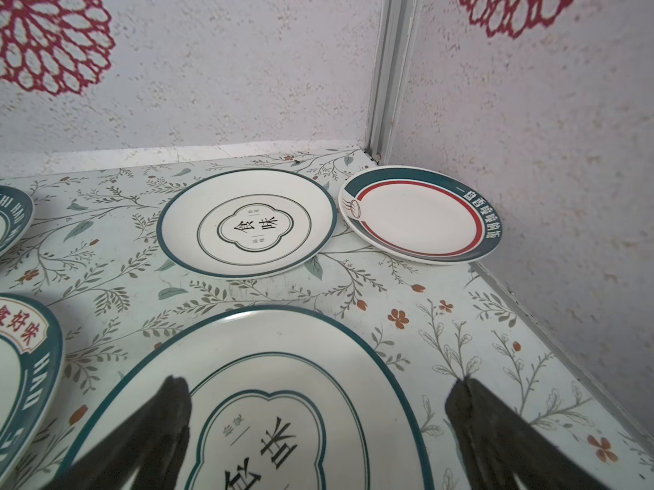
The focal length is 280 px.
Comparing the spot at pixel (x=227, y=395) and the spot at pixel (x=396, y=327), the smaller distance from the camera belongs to the spot at pixel (x=227, y=395).
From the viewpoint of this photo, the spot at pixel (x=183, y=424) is 0.091 m away.
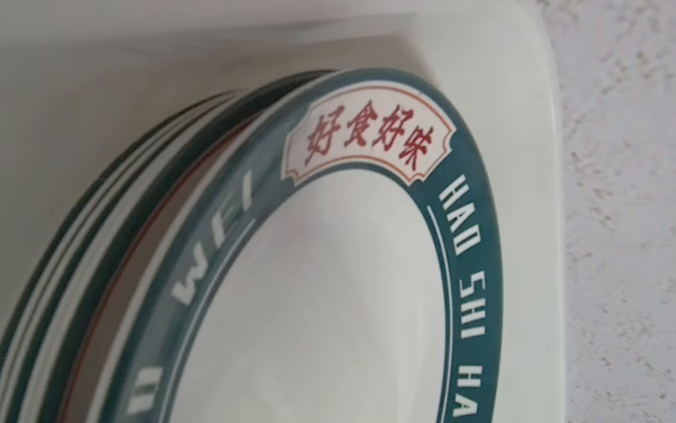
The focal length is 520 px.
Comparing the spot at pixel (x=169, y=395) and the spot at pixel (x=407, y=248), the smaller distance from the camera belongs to the spot at pixel (x=169, y=395).
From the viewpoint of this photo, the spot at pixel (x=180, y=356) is 0.086 m away.
